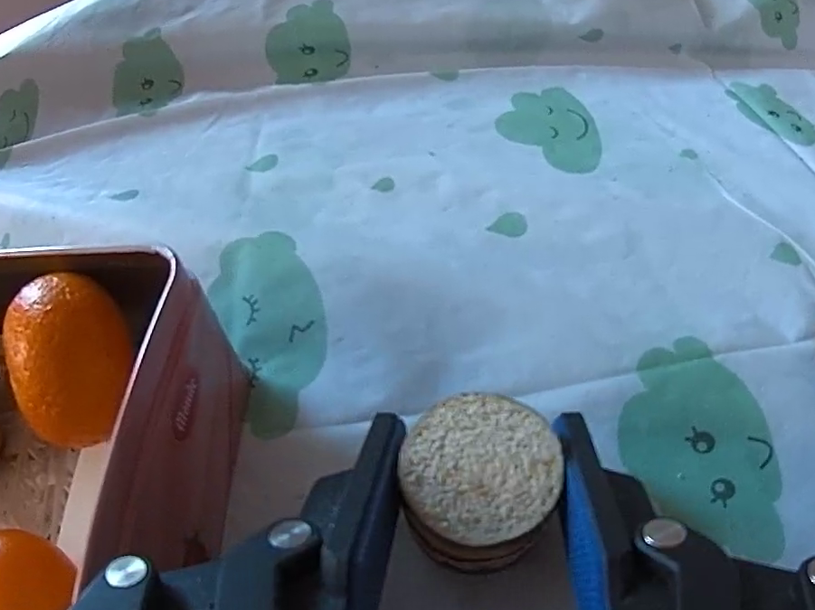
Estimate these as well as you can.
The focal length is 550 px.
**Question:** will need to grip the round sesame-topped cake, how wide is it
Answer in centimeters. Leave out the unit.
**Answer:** 3.2

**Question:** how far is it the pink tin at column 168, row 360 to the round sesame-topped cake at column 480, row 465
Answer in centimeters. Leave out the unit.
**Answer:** 6.8

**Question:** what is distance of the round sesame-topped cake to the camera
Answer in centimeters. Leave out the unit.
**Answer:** 10.1

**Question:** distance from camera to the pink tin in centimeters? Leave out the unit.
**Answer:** 10.2

